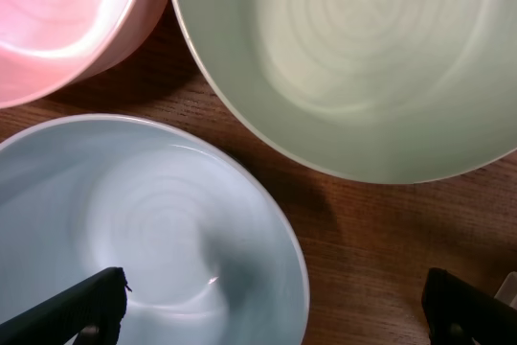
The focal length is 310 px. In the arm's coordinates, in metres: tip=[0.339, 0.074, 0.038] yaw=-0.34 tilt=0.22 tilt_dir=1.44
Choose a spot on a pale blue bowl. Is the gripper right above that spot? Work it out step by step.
Pale blue bowl: pixel (104, 191)
Spot straight below the gripper: (276, 252)
Offset right in the picture ≈ -0.080 m
Offset up in the picture ≈ 0.012 m
Picture right, in the arm's axes = (cos(yaw), sin(yaw)) = (cos(-0.34), sin(-0.34)) = (0.943, -0.333)
Picture up, in the arm's axes = (-sin(yaw), cos(yaw)) = (0.333, 0.943)
Move = offset right * picture right + offset up * picture up = -0.080 * (0.943, -0.333) + 0.012 * (0.333, 0.943) = (-0.071, 0.038) m
Goal = tip + move = (0.339, 0.074) + (-0.071, 0.038) = (0.268, 0.112) m
Length of the move = sqrt((-0.071)^2 + 0.038^2) = 0.081 m
Lined up (within 0.02 m)? 0.081 >= 0.02, so no
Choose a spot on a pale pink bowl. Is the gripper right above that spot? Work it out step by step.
Pale pink bowl: pixel (44, 42)
Spot straight below the gripper: (276, 252)
Offset right in the picture ≈ -0.098 m
Offset up in the picture ≈ 0.076 m
Picture right, in the arm's axes = (cos(yaw), sin(yaw)) = (cos(-0.34), sin(-0.34)) = (0.943, -0.333)
Picture up, in the arm's axes = (-sin(yaw), cos(yaw)) = (0.333, 0.943)
Move = offset right * picture right + offset up * picture up = -0.098 * (0.943, -0.333) + 0.076 * (0.333, 0.943) = (-0.067, 0.104) m
Goal = tip + move = (0.339, 0.074) + (-0.067, 0.104) = (0.272, 0.178) m
Length of the move = sqrt((-0.067)^2 + 0.104^2) = 0.124 m
Lined up (within 0.02 m)? 0.124 >= 0.02, so no
